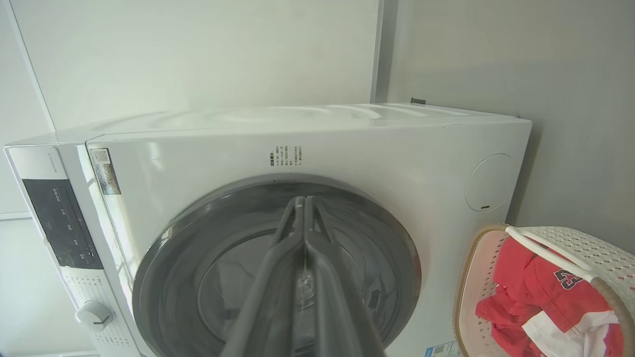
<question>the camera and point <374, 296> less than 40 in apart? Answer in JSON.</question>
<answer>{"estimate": true}</answer>
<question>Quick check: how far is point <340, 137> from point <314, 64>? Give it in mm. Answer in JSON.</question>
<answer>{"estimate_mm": 601}</answer>
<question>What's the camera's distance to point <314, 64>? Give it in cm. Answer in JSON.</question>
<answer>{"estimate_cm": 89.3}</answer>
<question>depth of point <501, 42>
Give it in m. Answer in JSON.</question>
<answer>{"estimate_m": 0.528}</answer>
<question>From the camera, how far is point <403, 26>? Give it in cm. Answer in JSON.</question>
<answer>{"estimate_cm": 90.2}</answer>
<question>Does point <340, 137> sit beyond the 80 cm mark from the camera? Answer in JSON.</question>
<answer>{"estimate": false}</answer>
